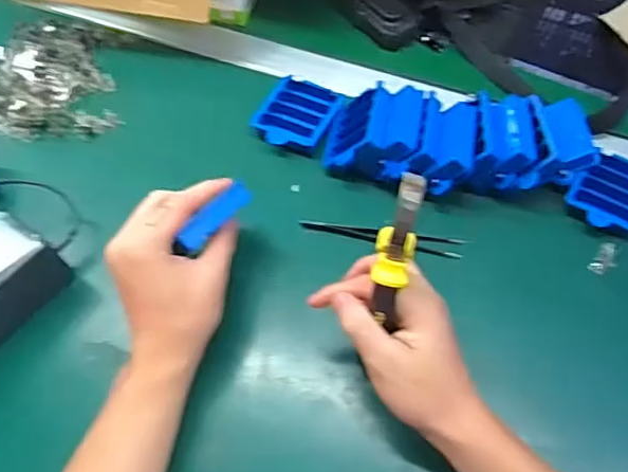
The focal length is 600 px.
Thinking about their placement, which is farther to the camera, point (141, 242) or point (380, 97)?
point (380, 97)

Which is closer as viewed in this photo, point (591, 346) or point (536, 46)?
point (591, 346)

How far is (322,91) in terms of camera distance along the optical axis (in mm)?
578

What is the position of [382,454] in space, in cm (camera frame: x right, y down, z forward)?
(4.7, 14.8, 39.7)

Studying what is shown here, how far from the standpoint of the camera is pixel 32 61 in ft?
2.13

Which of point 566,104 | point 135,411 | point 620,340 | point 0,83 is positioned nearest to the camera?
point 135,411

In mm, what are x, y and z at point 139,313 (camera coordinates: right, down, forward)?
(-111, 52, 421)

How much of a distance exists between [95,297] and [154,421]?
163 millimetres

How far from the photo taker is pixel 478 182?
491 millimetres

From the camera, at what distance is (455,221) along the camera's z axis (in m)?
0.53

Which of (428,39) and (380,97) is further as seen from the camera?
(428,39)

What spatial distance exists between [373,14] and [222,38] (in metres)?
0.17

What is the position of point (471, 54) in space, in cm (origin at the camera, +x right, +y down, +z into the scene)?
(16.4, -18.6, 61.6)

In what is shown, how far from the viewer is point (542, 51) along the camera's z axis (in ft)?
1.96

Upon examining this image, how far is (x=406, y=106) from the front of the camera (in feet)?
1.69

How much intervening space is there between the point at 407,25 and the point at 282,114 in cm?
16.4

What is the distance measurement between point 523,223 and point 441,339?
0.607 ft

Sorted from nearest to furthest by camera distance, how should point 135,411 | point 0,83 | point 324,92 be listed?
point 135,411 → point 324,92 → point 0,83

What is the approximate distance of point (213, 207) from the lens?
0.45 metres

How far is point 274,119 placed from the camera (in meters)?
0.57

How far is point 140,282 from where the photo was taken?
420 mm

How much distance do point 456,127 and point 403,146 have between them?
0.158 ft

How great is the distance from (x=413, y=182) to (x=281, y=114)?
0.27 meters
